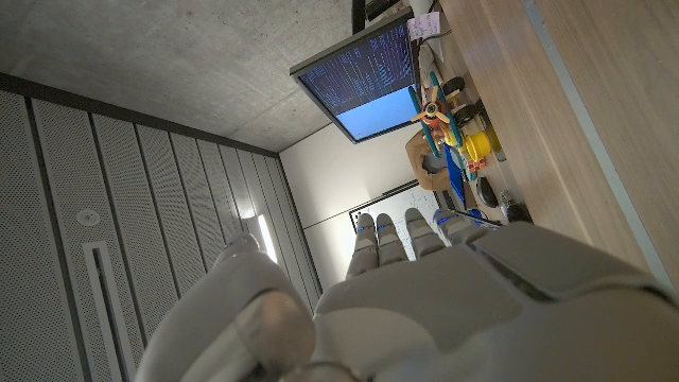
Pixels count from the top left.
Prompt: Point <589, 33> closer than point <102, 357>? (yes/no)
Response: Yes

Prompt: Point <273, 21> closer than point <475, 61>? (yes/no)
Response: No

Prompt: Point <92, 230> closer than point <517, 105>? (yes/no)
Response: No

